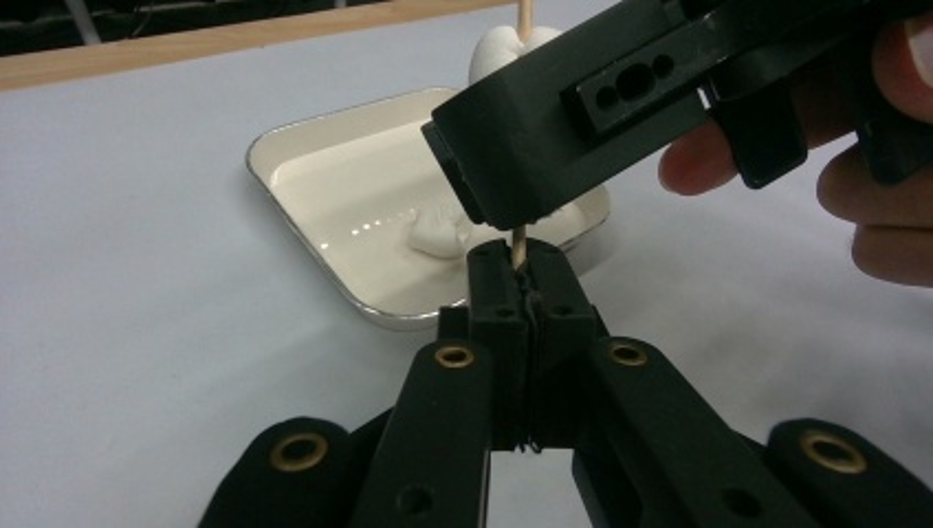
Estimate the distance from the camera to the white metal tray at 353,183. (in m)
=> 0.262 m
